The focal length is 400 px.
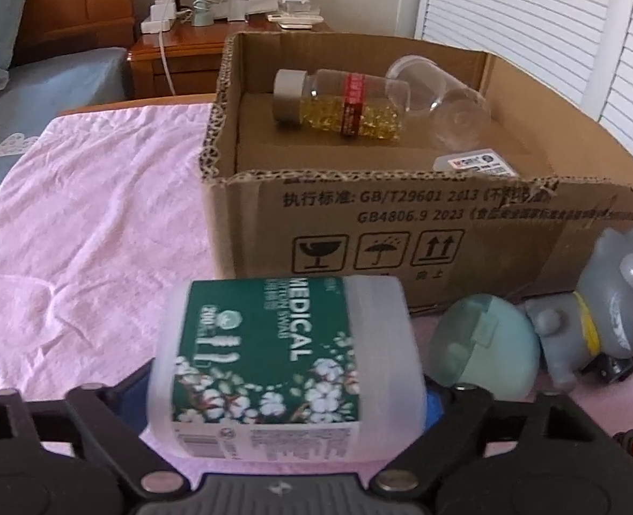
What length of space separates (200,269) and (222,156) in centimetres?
7.6

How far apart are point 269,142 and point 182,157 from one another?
0.066 meters

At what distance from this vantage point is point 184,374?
0.344 feet

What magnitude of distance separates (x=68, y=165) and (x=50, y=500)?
0.919 feet

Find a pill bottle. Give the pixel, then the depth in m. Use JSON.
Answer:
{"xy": [338, 105], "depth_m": 0.254}

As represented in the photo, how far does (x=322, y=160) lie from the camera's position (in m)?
0.249

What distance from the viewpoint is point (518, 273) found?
0.578ft

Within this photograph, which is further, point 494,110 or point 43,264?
point 494,110

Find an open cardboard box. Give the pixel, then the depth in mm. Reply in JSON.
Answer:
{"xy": [435, 220], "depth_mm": 144}

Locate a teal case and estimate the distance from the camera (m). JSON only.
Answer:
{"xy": [483, 344], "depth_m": 0.150}

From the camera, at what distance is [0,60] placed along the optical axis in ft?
1.896

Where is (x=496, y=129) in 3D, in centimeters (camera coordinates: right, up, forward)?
(16.9, 11.9, 33.2)

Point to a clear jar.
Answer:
(440,100)

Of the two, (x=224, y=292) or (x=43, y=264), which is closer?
(x=224, y=292)

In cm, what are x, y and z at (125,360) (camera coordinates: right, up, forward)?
(-8.1, -4.4, 15.4)

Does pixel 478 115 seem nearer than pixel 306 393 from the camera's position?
No

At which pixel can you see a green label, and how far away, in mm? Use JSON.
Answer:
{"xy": [285, 365], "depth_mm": 109}

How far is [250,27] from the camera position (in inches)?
33.59

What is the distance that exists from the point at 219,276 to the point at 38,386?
97 millimetres

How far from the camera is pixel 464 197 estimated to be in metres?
0.139

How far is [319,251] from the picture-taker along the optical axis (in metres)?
0.146

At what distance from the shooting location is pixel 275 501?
2.15 inches
